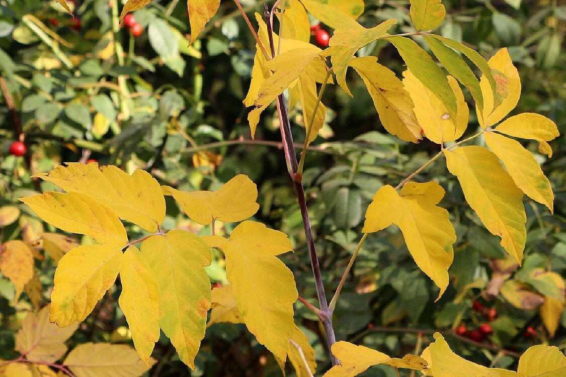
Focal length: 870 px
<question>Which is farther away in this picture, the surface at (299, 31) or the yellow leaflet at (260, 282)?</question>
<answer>The surface at (299, 31).</answer>
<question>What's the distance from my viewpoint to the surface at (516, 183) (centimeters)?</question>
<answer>55.2 centimeters.</answer>
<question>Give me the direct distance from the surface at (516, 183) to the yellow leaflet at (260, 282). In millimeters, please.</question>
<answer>174 millimeters.</answer>
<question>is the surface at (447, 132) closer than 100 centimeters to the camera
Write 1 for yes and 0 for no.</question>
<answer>1</answer>
